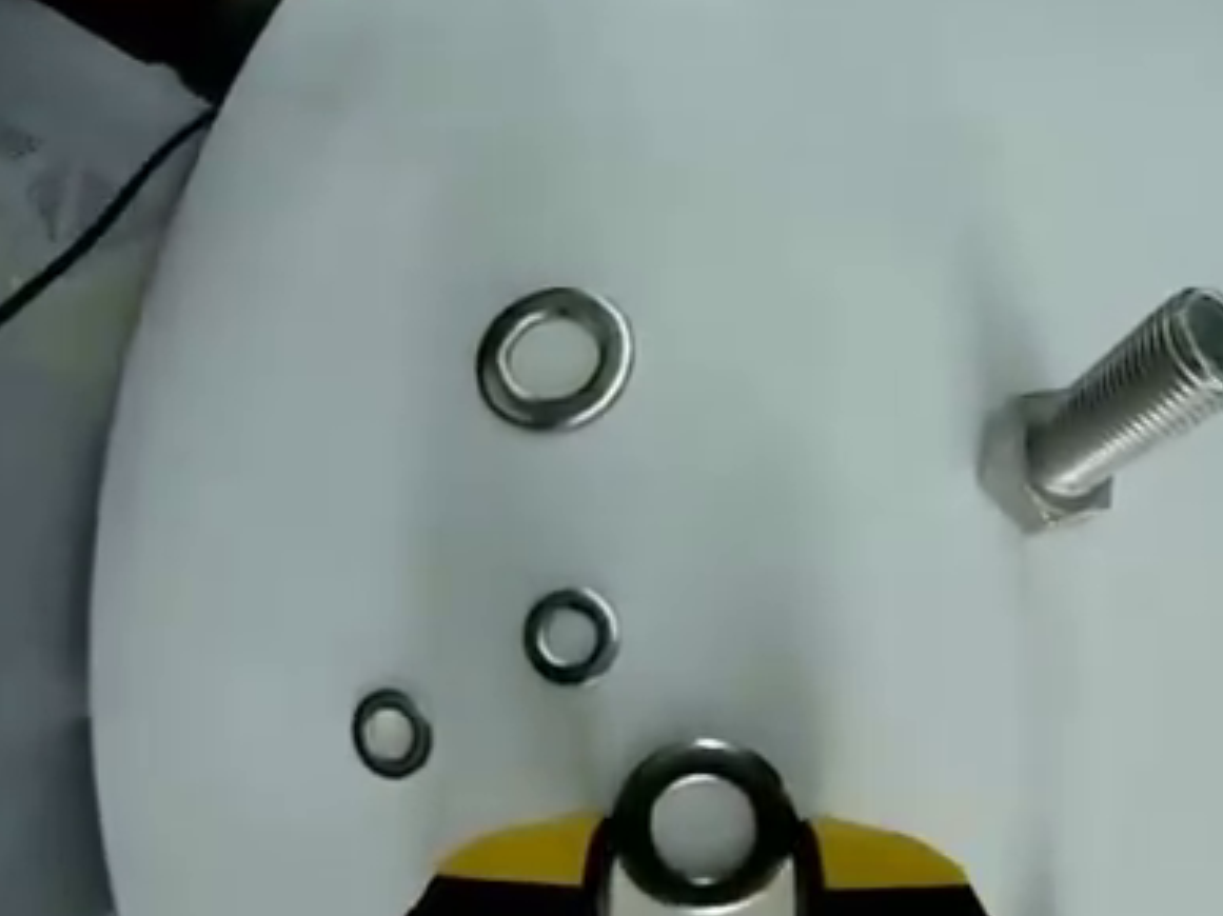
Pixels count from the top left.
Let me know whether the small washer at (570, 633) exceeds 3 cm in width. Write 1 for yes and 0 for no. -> 0
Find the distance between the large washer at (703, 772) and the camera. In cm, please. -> 12.3 cm
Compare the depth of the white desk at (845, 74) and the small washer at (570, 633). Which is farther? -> the white desk
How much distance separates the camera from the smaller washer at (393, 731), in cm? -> 12.7 cm
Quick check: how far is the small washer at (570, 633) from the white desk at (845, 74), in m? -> 0.177 m
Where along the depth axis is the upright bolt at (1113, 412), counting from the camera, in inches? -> 3.7 in
